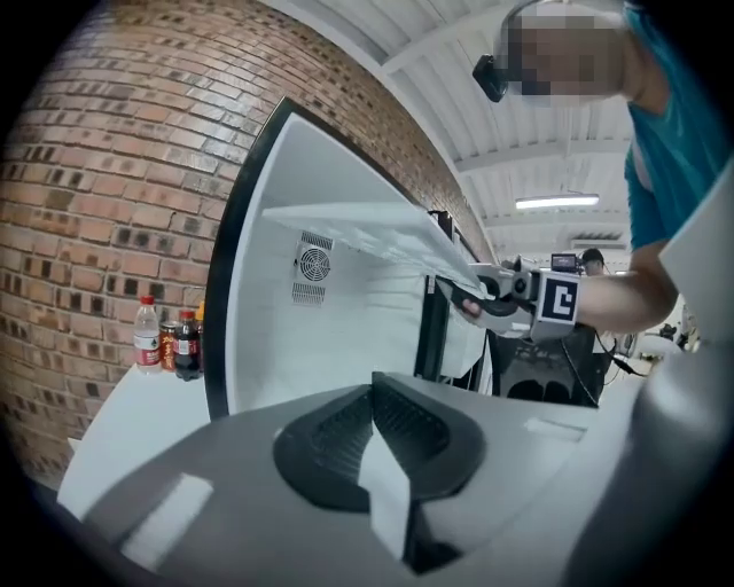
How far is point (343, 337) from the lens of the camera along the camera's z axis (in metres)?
0.48

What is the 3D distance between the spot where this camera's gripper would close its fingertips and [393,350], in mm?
336

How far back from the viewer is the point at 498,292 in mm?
209

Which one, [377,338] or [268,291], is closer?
[268,291]

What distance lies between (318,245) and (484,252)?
3.45m

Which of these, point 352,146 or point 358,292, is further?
point 358,292

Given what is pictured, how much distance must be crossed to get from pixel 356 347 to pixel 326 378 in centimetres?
12.4

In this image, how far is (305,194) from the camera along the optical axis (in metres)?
0.31

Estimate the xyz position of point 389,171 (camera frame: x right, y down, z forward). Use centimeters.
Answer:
(10.7, -65.5, 82.6)

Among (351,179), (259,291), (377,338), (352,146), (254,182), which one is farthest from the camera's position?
(377,338)

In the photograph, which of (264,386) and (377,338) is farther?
(377,338)

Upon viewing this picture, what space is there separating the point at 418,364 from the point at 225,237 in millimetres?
423

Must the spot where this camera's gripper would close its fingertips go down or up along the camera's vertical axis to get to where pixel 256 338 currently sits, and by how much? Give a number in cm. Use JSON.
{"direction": "down", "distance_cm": 4.5}

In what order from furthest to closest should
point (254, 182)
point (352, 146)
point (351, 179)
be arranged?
1. point (351, 179)
2. point (352, 146)
3. point (254, 182)

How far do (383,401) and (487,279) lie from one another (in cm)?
21.7

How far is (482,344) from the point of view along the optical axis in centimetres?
56.6

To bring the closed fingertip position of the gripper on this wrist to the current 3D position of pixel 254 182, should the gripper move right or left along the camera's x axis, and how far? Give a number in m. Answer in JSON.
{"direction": "left", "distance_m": 0.122}

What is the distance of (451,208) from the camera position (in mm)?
1519

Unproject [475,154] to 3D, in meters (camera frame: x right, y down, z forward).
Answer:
(1.333, -1.740, 1.637)

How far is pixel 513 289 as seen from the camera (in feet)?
0.57

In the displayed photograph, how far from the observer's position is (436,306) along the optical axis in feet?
1.26

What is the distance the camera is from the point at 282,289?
35.8cm

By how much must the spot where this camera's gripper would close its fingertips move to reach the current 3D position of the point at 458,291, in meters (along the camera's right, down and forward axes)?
(0.102, -0.053, 0.092)

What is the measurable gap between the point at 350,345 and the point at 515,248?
4963 millimetres

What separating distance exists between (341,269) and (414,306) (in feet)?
0.71

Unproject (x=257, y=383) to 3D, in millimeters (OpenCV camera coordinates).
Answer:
(-245, 201, 314)

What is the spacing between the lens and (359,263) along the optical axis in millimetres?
510
